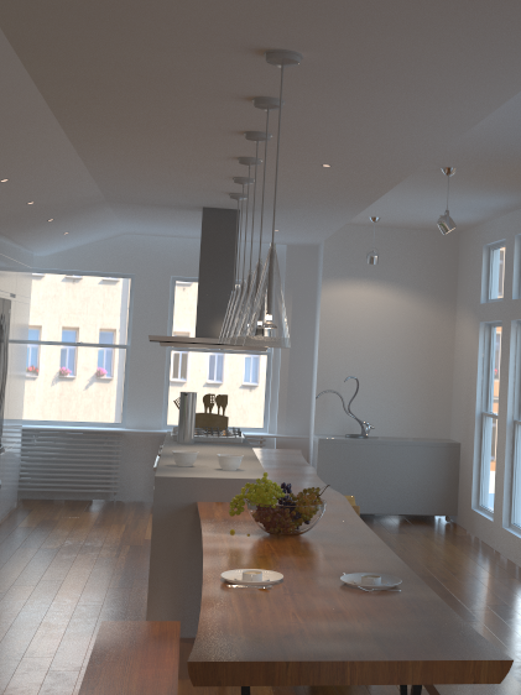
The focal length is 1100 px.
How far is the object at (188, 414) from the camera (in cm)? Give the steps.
Endpoints: (186, 391), (186, 443)
Real span ≈ 36.4 cm
Span in pixels = 443 - 391 = 52 px
Distance = focal length * real span / span in pixels = 1100 * 36.4 / 52 = 770.0 cm
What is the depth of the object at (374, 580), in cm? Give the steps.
Endpoints: (341, 581), (401, 581)
Real span ≈ 21.8 cm
Span in pixels = 401 - 341 = 60 px
Distance = focal length * real span / span in pixels = 1100 * 21.8 / 60 = 399.7 cm
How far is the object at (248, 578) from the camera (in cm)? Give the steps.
Endpoints: (220, 575), (283, 579)
Real span ≈ 22.4 cm
Span in pixels = sqrt((283 - 220)^2 + (579 - 575)^2) = 63 px
Distance = focal length * real span / span in pixels = 1100 * 22.4 / 63 = 391.1 cm
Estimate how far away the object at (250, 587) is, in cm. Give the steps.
Endpoints: (227, 586), (271, 588)
Real span ≈ 15.0 cm
Span in pixels = sqrt((271 - 227)^2 + (588 - 586)^2) = 44 px
Distance = focal length * real span / span in pixels = 1100 * 15.0 / 44 = 375.0 cm
